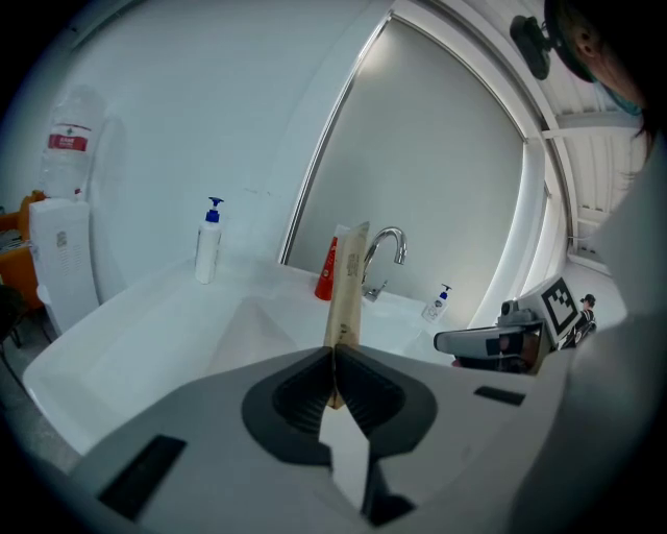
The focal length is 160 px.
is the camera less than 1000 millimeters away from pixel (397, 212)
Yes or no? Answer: Yes.
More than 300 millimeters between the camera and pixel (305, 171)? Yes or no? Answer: Yes.
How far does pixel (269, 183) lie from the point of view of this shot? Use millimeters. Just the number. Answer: 397
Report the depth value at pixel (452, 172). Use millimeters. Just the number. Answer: 648
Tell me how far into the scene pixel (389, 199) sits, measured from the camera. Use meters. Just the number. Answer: 0.631
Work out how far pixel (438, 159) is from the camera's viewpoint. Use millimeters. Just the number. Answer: 613
